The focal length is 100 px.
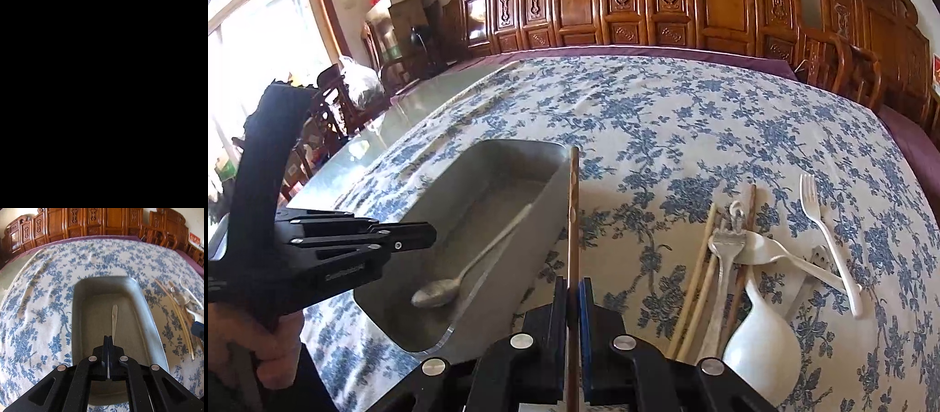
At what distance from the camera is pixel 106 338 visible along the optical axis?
0.112 m

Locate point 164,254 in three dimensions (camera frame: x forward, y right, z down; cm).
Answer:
(43.5, 35.8, -33.4)

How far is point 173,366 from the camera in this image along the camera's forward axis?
0.137 metres

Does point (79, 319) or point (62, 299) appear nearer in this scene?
point (79, 319)

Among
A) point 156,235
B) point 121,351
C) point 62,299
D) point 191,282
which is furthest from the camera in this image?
point 156,235

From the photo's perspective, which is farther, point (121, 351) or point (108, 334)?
point (108, 334)

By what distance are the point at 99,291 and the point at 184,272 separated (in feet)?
1.478

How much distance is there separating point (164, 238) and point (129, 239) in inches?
16.37

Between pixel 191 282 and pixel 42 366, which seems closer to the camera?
pixel 42 366

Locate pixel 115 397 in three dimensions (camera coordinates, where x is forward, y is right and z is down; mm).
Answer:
(116, 19, 143)

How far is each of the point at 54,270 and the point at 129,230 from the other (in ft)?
3.716

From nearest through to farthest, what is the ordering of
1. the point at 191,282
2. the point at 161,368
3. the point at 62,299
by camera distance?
1. the point at 161,368
2. the point at 62,299
3. the point at 191,282

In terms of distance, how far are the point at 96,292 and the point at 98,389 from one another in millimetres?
196

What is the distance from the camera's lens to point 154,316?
20.2 centimetres

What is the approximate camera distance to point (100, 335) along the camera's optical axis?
0.181 m

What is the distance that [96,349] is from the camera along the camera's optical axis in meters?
0.097

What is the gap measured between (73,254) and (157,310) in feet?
1.266

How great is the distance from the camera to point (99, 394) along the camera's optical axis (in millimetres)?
120

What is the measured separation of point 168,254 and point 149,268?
326 millimetres

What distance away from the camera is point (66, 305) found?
22.1cm

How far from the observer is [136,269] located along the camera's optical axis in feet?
1.001

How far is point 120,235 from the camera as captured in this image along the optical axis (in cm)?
95.0

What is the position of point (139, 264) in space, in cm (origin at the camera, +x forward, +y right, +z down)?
(32.9, 13.7, -17.5)
